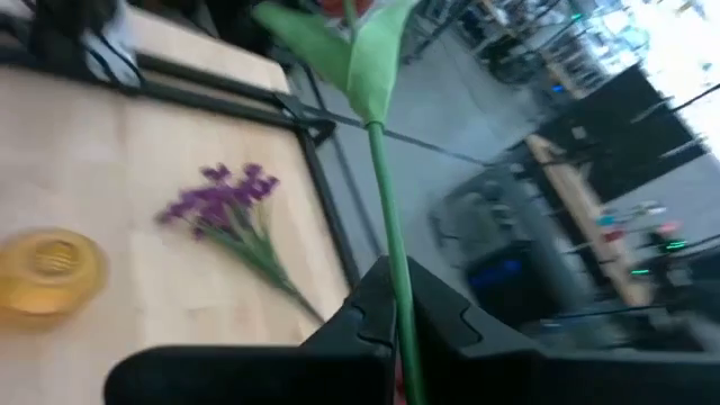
Depth comparison between the surface at [637, 16] and the surface at [19, 269]: which is farther?
Answer: the surface at [637, 16]
Tell me: the surface at [678, 25] or the surface at [354, 129], which is nearer the camera?
Answer: the surface at [354, 129]
Estimate the distance from the camera to the surface at [432, 32]. (Unit: cm) A rough figure will do. Write numbers in words.
Answer: three hundred ninety-eight centimetres
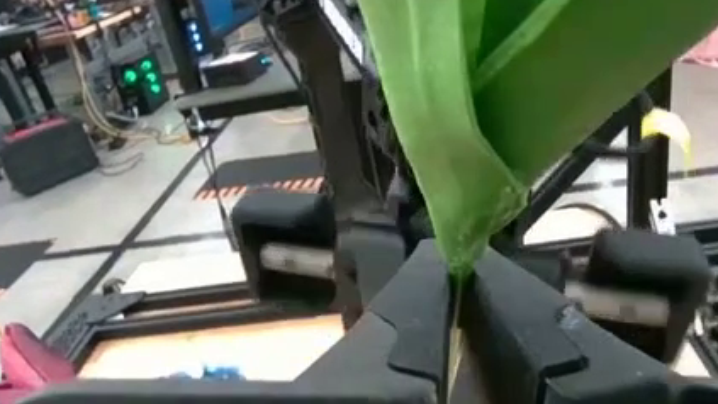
Depth comparison between the surface at [53, 107] and the surface at [177, 189]: which is farther?
Answer: the surface at [53, 107]
Tell me: the surface at [622, 92] or the surface at [67, 179], which is nearer the camera?
Answer: the surface at [622, 92]
Estimate the distance from the camera to the surface at [389, 289]. (Unit: cm) A rough figure will do. Write numbers in words.
Answer: eight centimetres
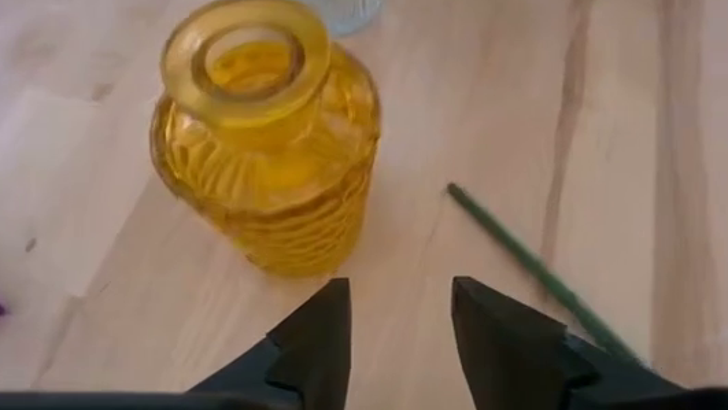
Depth comparison between the surface at [381, 32] and the surface at [554, 258]: which is farther?
Answer: the surface at [381, 32]
Tell me: the surface at [406, 11] or the surface at [278, 181], which is nearer the camera?
Answer: the surface at [278, 181]
Estimate the distance from the camera to the surface at [337, 242]. (Unit: cm) A rough figure will do. Write numbers in words.
Answer: seventeen centimetres
